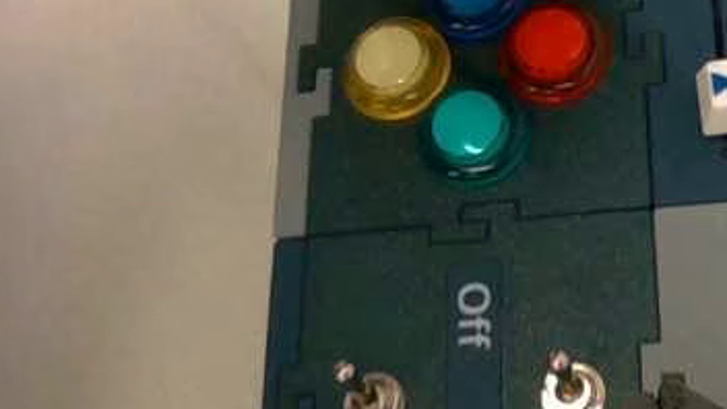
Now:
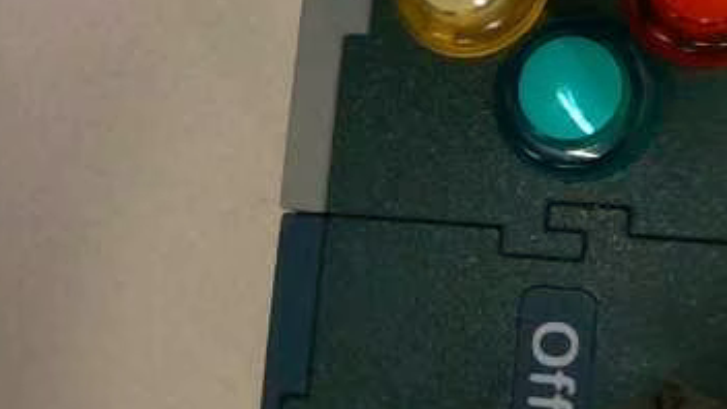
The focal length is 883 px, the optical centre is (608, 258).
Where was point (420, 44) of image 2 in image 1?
[365, 115]
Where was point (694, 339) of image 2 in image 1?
[571, 280]
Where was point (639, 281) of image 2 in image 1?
[529, 248]
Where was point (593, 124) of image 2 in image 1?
[486, 147]
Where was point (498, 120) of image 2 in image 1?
[421, 156]
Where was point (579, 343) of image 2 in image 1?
[491, 296]
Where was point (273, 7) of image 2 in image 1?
[258, 146]
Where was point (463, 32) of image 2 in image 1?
[393, 100]
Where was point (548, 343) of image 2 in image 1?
[469, 299]
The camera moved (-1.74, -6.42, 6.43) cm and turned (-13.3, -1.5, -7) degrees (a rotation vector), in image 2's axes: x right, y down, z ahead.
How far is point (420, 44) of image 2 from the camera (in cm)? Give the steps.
Same point in image 1: (365, 115)
Lens distortion: small
Corrected for the turn = (365, 115) rotated by (13.3, 1.5, 7) degrees = (407, -136)
Disparity in y = -136 − 44 = -180 px
Pixels from centre = -136 − 258 = -394 px
Depth = (focal length × move down − pixels from centre × move ahead) ÷ disparity = (883 × (-6.42) − (-394) × 6.43) ÷ (-180) = (-5668.86 − (-2533.42)) ÷ (-180) = -3135.44 ÷ (-180) = 17.4 cm
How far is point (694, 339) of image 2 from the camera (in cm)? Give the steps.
Same point in image 1: (571, 280)
Lens distortion: small
Corrected for the turn = (571, 280) rotated by (13.3, 1.5, 7) degrees = (604, 70)
Disparity in y = 70 − 339 = -269 px
Pixels from centre = 70 − 258 = -188 px
Depth = (focal length × move down − pixels from centre × move ahead) ÷ disparity = (883 × (-6.42) − (-188) × 6.43) ÷ (-269) = (-5668.86 − (-1208.84)) ÷ (-269) = -4460.02 ÷ (-269) = 16.6 cm
